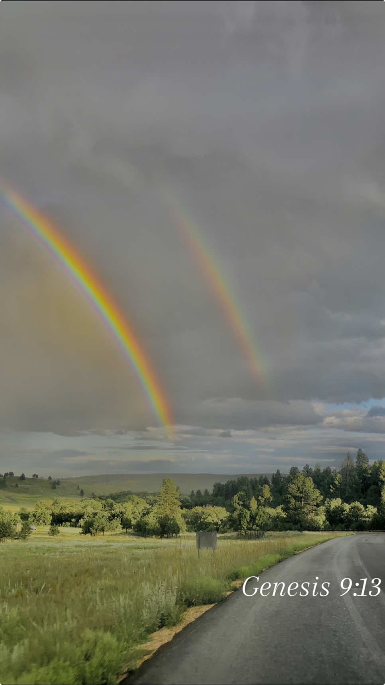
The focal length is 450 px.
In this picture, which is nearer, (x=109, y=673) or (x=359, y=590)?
(x=109, y=673)

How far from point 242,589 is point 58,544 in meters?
46.3

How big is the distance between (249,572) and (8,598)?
29.0 ft

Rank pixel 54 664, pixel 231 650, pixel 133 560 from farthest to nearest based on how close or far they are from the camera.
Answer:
pixel 133 560 → pixel 231 650 → pixel 54 664

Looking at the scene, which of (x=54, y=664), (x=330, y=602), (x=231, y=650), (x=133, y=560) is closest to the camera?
(x=54, y=664)

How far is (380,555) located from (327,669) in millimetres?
26155

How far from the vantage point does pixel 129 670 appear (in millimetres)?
7000

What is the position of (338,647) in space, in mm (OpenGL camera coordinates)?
(2641, -5534, -8156)

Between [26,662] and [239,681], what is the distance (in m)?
3.29

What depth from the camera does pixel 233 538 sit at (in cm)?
7806

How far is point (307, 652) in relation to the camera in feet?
25.8

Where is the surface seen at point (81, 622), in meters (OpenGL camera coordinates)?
(-2.12, -5.37, -8.63)

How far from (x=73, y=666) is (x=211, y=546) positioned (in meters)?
13.8

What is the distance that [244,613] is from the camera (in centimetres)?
1067

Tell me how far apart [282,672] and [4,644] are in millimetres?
5002

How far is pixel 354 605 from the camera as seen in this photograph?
12141 millimetres

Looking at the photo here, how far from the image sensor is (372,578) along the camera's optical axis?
58.6 feet

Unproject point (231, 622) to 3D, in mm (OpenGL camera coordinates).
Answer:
(848, -6052, -9719)

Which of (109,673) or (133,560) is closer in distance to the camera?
(109,673)

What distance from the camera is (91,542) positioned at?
5938 cm

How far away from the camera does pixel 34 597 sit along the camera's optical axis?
495 inches

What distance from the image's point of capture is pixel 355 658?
24.8 feet

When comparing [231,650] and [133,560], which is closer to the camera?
[231,650]
